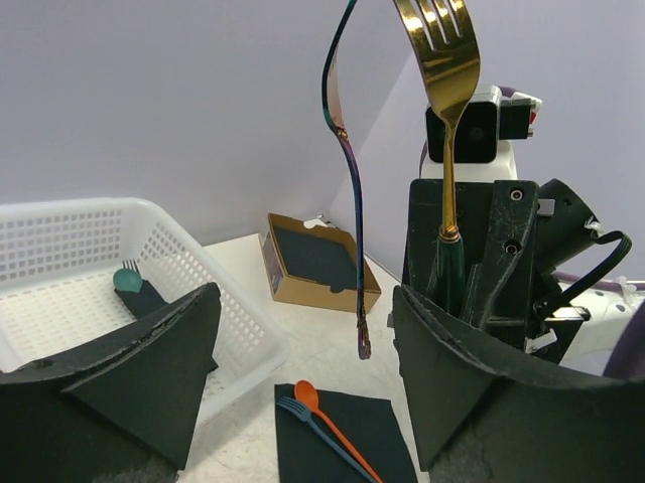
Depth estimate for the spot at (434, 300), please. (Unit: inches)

7.2 inches

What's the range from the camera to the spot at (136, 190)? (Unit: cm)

58.7 centimeters

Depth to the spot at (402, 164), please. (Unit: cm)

99.4 centimeters

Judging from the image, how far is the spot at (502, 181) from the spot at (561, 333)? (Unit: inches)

6.9 inches

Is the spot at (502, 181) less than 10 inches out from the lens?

yes

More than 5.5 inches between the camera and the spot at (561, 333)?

yes

